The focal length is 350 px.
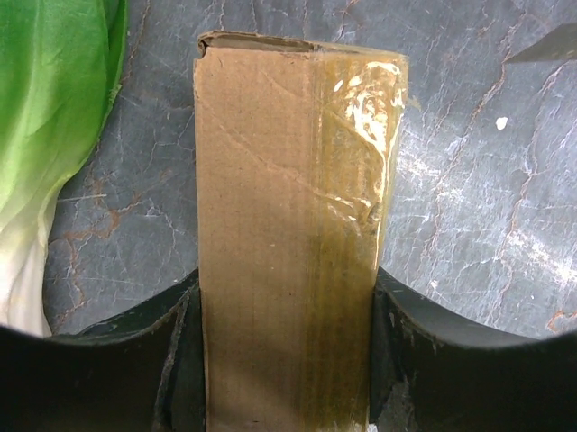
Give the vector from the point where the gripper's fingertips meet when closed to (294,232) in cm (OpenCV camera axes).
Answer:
(0.2, -1.5, -5.0)

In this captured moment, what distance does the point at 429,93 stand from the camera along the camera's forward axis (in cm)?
18.6

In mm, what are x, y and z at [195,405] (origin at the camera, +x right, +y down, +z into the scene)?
(-28, 54, 99)

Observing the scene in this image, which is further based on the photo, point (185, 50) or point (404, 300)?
point (185, 50)

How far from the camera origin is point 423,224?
20.0cm

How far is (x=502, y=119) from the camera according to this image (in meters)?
0.193

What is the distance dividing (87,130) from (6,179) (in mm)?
32

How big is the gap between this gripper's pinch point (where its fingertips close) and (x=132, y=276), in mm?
95

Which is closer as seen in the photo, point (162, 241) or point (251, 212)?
point (251, 212)

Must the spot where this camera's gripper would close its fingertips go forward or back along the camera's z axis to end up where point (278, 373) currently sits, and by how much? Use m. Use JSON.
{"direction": "back", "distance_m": 0.041}

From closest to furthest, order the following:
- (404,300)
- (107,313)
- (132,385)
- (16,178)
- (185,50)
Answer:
(132,385)
(404,300)
(16,178)
(185,50)
(107,313)

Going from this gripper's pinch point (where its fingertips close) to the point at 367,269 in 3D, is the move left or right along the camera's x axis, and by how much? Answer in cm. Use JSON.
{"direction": "right", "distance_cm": 2.4}

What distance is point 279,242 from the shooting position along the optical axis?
100 mm

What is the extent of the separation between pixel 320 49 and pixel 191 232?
4.96 inches

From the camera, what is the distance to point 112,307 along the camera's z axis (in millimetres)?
192

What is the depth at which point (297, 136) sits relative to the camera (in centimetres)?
9.4

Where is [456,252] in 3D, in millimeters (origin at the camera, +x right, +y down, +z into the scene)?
(95, 21, 206)

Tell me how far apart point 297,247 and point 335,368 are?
0.041m

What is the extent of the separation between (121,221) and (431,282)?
0.579ft

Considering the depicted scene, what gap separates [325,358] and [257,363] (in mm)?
21

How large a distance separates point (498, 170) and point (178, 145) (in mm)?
175

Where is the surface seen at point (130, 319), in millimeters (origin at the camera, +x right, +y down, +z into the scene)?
(-39, 24, 83)

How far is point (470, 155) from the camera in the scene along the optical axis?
195mm

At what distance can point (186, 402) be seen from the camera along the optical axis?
0.302ft

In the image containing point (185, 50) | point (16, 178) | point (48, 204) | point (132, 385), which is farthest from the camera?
point (185, 50)

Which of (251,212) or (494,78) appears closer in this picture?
(251,212)

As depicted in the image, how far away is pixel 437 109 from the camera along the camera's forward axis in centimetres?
18.8
